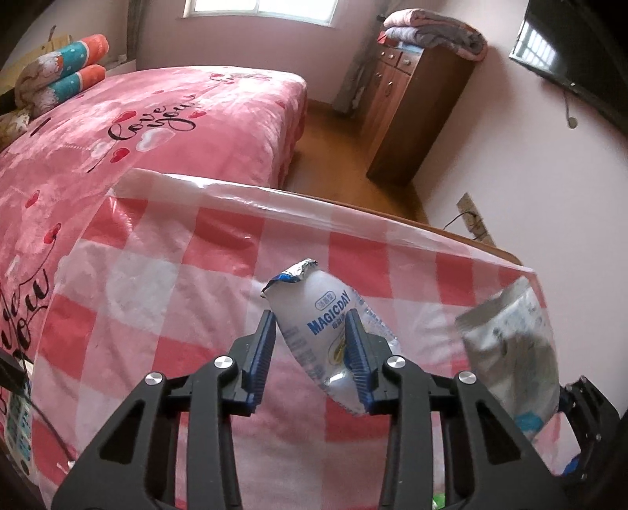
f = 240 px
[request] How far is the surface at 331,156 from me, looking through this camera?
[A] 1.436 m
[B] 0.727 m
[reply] A
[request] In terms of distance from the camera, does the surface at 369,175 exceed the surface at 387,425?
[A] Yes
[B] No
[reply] A
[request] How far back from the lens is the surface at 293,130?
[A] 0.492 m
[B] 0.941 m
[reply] B
